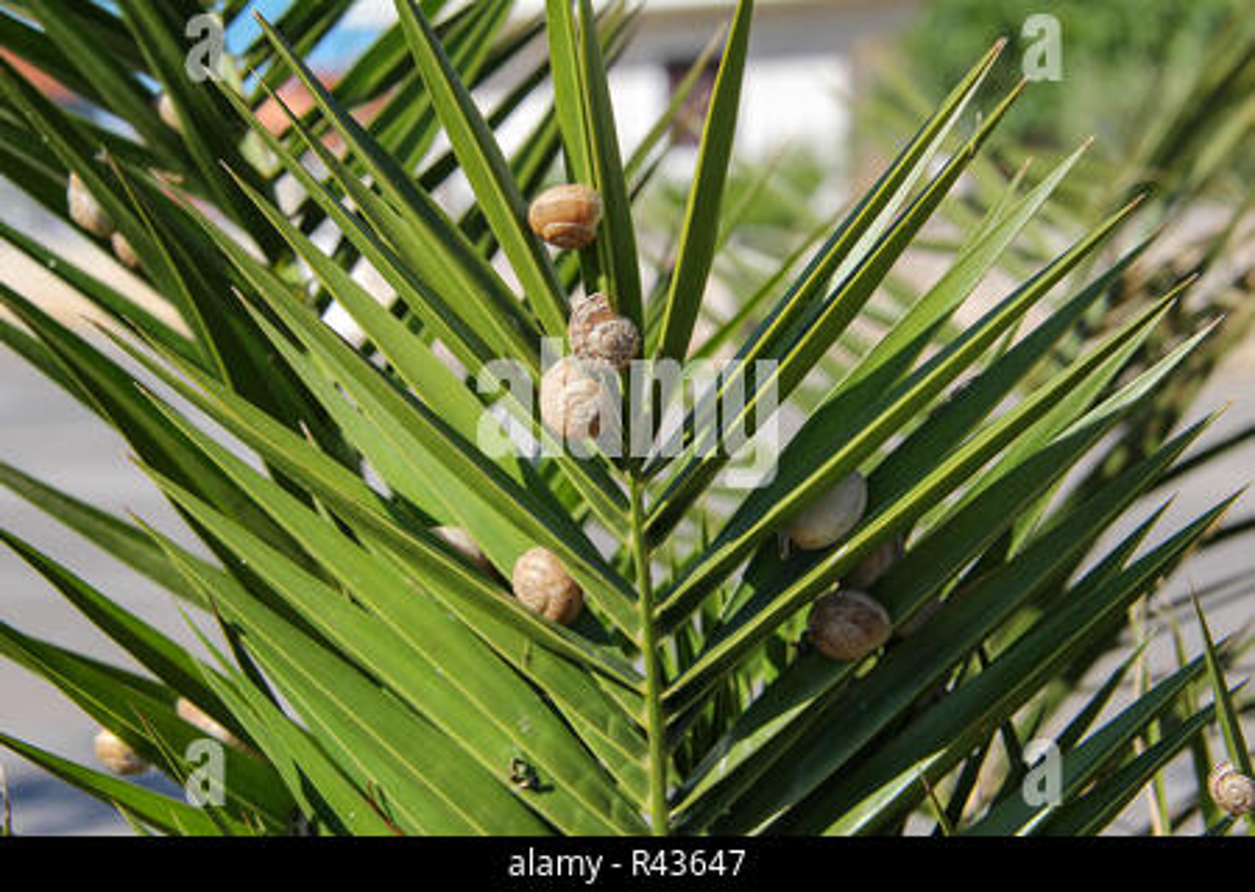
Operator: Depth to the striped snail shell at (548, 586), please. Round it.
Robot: 18 inches
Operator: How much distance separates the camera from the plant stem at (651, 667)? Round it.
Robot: 18 inches
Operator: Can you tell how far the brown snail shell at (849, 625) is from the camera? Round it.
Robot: 18 inches
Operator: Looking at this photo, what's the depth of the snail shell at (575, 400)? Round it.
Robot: 17 inches
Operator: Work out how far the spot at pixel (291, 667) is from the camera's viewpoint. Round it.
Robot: 18 inches
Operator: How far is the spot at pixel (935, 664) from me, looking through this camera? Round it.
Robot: 18 inches
